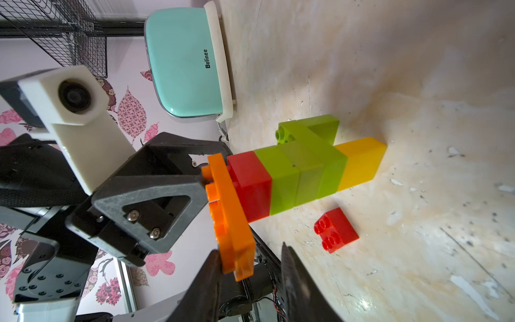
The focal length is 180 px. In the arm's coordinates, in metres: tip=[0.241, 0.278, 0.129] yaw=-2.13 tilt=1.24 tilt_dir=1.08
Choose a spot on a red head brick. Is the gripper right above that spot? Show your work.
Red head brick: pixel (250, 184)
Going straight down, the gripper lands at: (408, 203)
Gap right in the picture ≈ -0.026 m
Gap up in the picture ≈ 0.024 m
Picture right, in the arm's axes = (cos(yaw), sin(yaw)) = (cos(-2.13), sin(-2.13)) = (-0.531, -0.848)
Picture up, in the arm's axes = (-sin(yaw), cos(yaw)) = (0.848, -0.531)
Move = gap right × picture right + gap up × picture up = -0.026 × (-0.531, -0.848) + 0.024 × (0.848, -0.531) = (0.034, 0.009) m
Target = tip + move = (0.241, 0.278) + (0.034, 0.009) = (0.275, 0.287) m
Distance to move = √(0.034² + 0.009²) = 0.035 m
Lined up (within 0.02 m)? 0.035 ≥ 0.02, so no
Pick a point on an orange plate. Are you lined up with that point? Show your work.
Orange plate: pixel (231, 212)
Going straight down, the gripper lands at: (408, 203)
Gap right in the picture ≈ -0.008 m
Gap up in the picture ≈ 0.026 m (measured parallel to the ground, though from here the point appears below the landing spot)
Picture right, in the arm's axes = (cos(yaw), sin(yaw)) = (cos(-2.13), sin(-2.13)) = (-0.531, -0.848)
Picture up, in the arm's axes = (-sin(yaw), cos(yaw)) = (0.848, -0.531)
Move = gap right × picture right + gap up × picture up = -0.008 × (-0.531, -0.848) + 0.026 × (0.848, -0.531) = (0.026, -0.007) m
Target = tip + move = (0.241, 0.278) + (0.026, -0.007) = (0.267, 0.271) m
Distance to move = √(0.026² + (-0.007)²) = 0.027 m
Lined up (within 0.02 m)? 0.027 ≥ 0.02, so no
